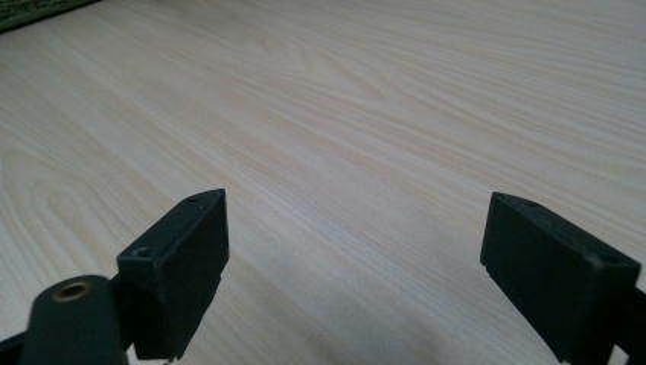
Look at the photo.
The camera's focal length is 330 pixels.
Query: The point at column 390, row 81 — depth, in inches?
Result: 8.8
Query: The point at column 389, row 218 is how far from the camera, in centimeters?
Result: 15.5
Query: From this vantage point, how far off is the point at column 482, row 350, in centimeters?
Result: 11.9
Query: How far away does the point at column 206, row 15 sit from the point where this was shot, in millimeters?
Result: 288
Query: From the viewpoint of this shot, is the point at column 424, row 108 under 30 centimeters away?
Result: yes
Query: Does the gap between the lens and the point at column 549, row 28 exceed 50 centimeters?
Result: no
